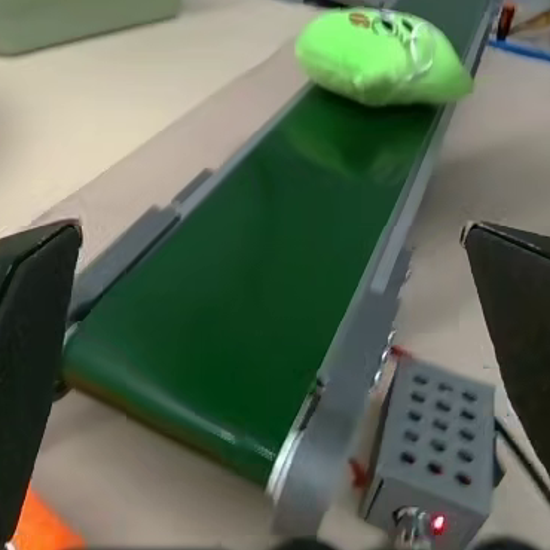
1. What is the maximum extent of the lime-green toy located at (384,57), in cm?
9.3 cm
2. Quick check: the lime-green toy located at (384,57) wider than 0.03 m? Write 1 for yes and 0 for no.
1
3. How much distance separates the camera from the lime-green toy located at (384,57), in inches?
12.5 in
